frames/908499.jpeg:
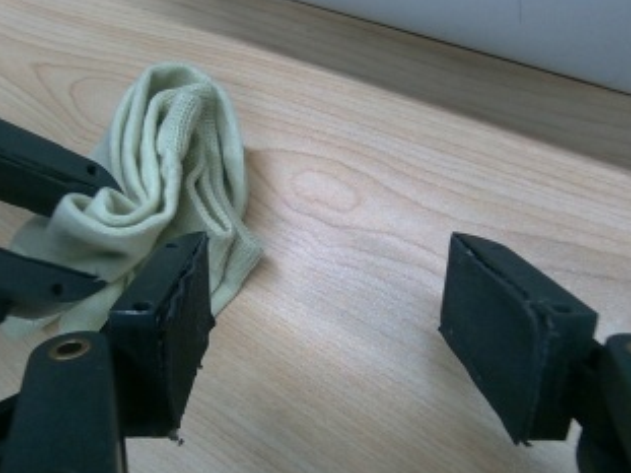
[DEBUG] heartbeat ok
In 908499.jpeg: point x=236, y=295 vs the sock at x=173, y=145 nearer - the sock at x=173, y=145
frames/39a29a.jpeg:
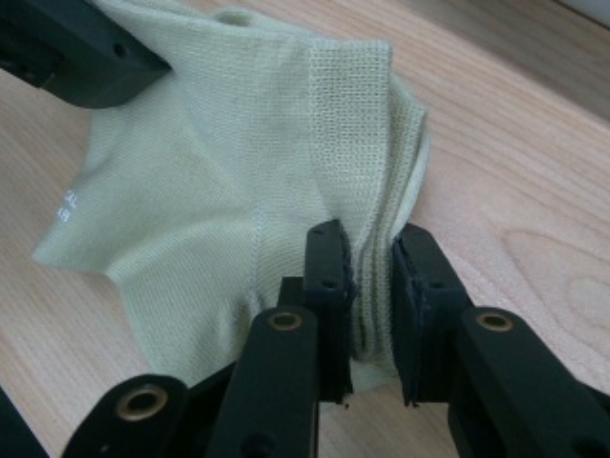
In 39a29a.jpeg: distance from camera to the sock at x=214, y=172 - 101 mm
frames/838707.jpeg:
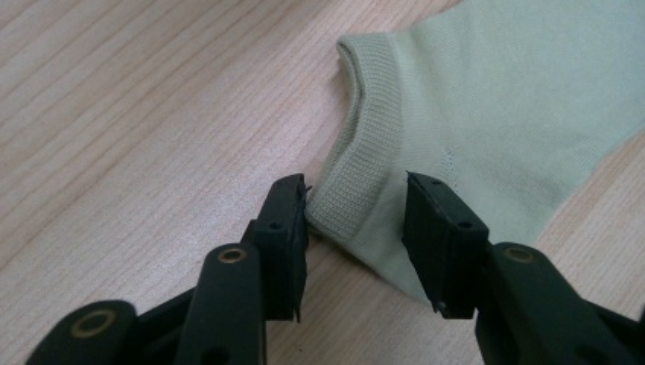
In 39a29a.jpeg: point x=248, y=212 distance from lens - 99 mm
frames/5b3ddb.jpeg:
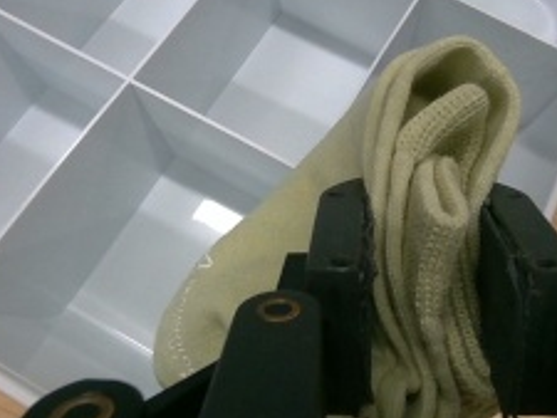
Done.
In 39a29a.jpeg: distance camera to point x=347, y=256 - 82 mm
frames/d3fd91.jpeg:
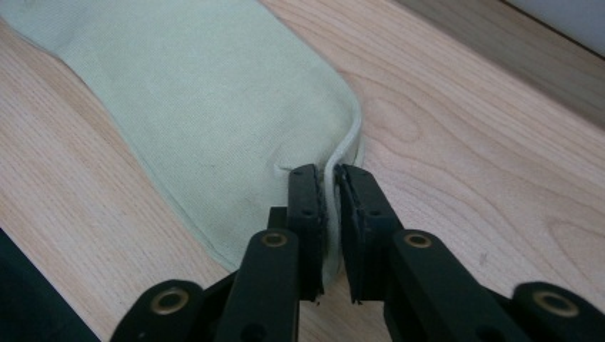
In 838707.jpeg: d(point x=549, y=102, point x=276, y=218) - 109 mm
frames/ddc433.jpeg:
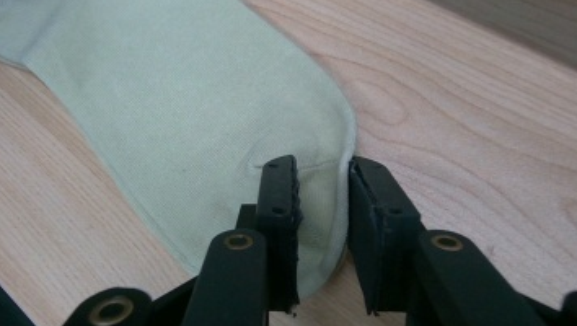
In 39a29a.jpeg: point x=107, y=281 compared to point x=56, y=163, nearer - point x=107, y=281
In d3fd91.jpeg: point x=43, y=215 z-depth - 122 mm
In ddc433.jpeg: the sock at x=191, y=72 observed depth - 130 mm
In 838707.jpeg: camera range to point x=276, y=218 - 74 mm
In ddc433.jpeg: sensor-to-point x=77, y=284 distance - 124 mm
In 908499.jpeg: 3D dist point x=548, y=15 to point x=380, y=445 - 127 mm
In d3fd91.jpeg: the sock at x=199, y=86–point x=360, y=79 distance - 63 mm
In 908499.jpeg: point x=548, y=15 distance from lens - 126 mm
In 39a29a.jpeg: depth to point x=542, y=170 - 112 mm
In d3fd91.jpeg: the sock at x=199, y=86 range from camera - 112 mm
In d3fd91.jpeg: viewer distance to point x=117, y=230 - 119 mm
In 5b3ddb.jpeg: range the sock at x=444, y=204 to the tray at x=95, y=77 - 137 mm
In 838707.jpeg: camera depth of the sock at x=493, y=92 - 109 mm
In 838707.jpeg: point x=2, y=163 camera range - 109 mm
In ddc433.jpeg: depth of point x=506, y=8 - 122 mm
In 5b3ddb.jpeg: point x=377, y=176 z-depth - 92 mm
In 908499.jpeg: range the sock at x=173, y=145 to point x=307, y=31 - 95 mm
